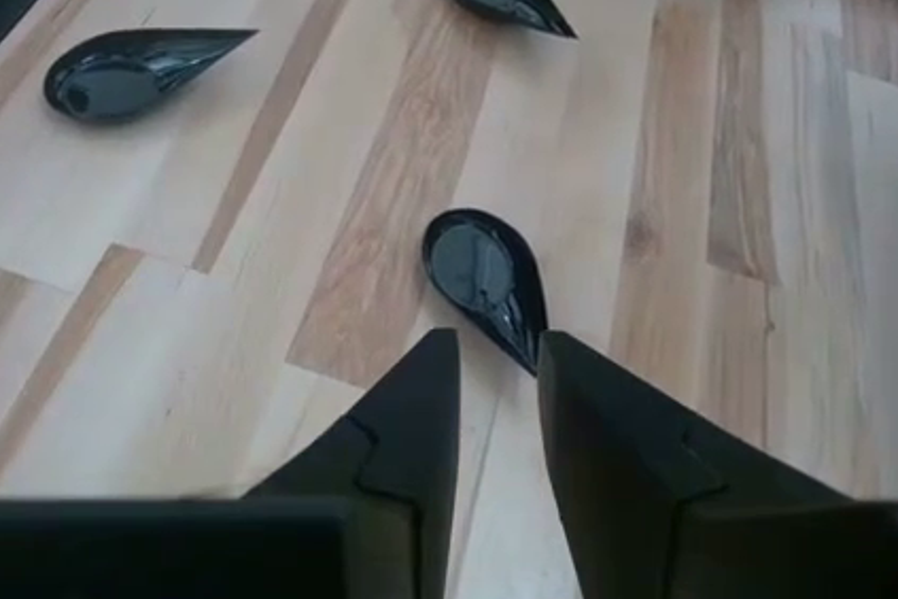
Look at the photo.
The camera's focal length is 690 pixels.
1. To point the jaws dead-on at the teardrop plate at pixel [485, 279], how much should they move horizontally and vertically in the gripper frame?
0.4 inches to the right, 2.7 inches down.
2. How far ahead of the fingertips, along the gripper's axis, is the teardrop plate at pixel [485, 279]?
7.2 inches.
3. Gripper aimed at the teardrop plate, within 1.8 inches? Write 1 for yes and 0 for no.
0
